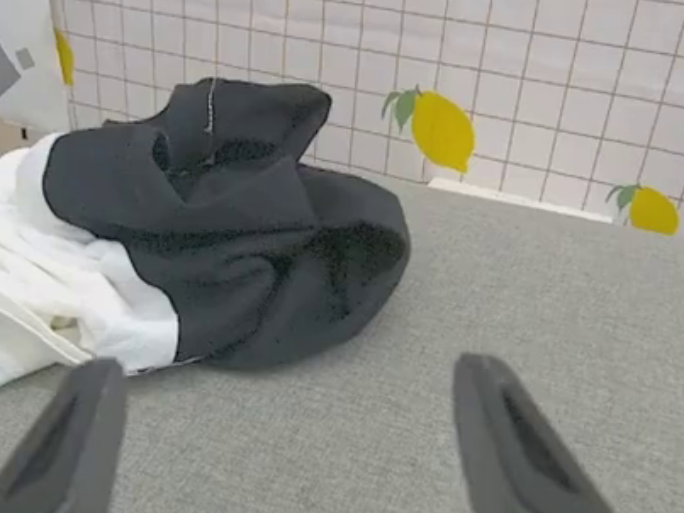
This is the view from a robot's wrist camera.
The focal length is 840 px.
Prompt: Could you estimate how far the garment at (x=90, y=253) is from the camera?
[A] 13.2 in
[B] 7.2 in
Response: [A] 13.2 in

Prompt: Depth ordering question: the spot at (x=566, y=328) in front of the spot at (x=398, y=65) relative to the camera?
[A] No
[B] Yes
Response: [B] Yes

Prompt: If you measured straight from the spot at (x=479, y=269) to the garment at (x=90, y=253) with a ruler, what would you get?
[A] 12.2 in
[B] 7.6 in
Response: [B] 7.6 in

